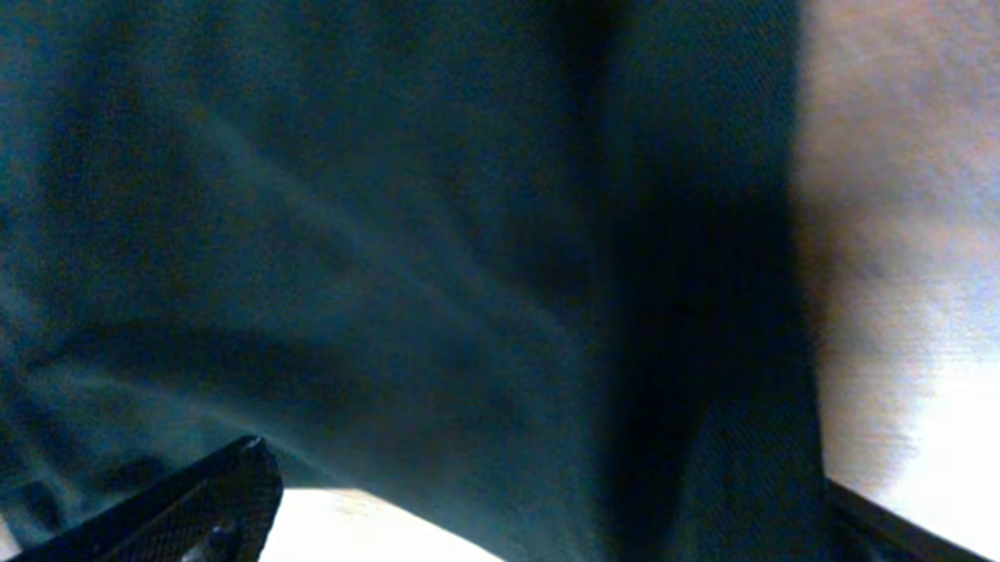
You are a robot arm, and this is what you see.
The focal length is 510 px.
Q: Left or right: where is the black fabric seen at <397, 239> relative to the jaws?
A: left
Q: How far should the end effector advance along its axis to be level with the black fabric seen at <397, 239> in inches? Round it.
A: 2
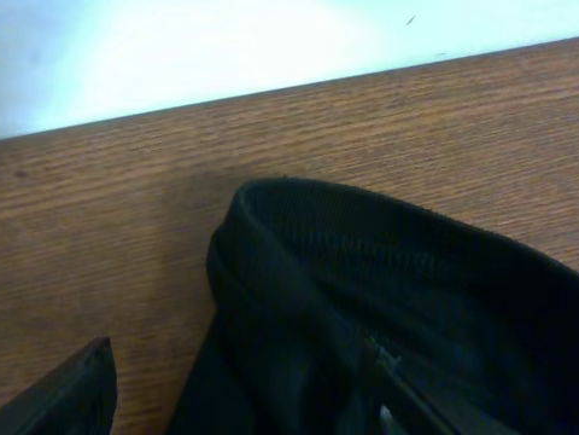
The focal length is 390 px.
Q: Left or right: where is the black fabric seen at <341, 267> relative to the jaws?
A: right
Q: How far should the end effector advance along its axis to be level with the black fabric seen at <341, 267> in inches? Round it.
A: 1
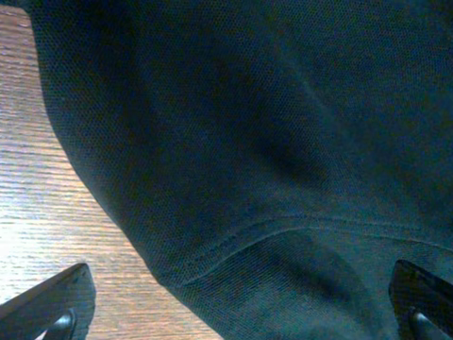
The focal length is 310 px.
Q: Left or right: where is the fabric seen at <301, 137> relative to the jaws?
A: right
Q: How far should the end effector advance along its axis to be level with the fabric seen at <301, 137> in inches? Round it.
A: 2
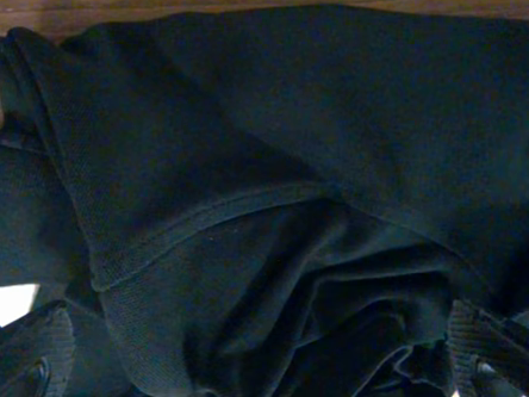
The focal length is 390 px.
Q: Left or right: where is the black fabric seen at <322, 169> relative to the jaws?
A: right
